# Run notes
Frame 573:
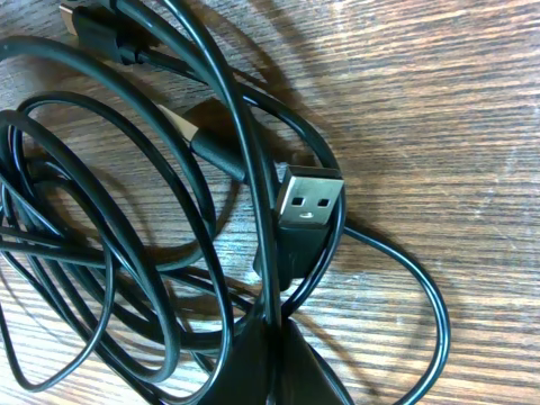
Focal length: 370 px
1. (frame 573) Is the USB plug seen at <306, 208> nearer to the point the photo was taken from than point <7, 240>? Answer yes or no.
Yes.
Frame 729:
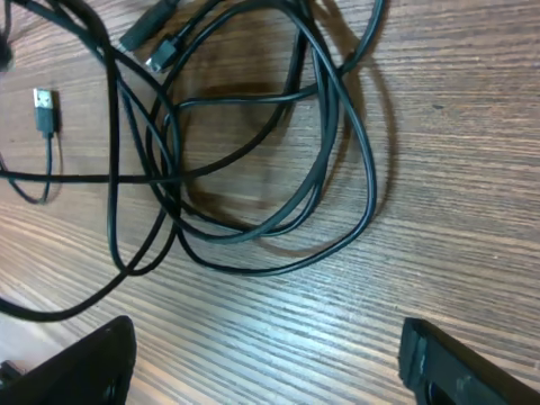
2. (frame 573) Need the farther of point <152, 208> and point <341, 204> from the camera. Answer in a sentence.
Between point <152, 208> and point <341, 204>, the greater distance from the camera belongs to point <152, 208>.
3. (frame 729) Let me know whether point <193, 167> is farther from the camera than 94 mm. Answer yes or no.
Yes.
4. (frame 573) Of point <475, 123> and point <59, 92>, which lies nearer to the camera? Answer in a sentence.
In the comparison between point <475, 123> and point <59, 92>, the closer to the camera is point <475, 123>.
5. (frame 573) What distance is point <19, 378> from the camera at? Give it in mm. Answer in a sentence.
From where the picture was taken, point <19, 378> is about 220 mm away.
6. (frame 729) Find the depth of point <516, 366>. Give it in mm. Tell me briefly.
The camera is separated from point <516, 366> by 128 mm.
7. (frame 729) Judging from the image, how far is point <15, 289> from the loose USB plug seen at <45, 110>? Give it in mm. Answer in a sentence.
The loose USB plug seen at <45, 110> lies at a distance from point <15, 289> of about 238 mm.
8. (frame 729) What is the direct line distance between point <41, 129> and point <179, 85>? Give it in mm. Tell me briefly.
The Euclidean distance from point <41, 129> to point <179, 85> measures 146 mm.
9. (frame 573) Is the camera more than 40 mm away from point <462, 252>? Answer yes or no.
Yes.
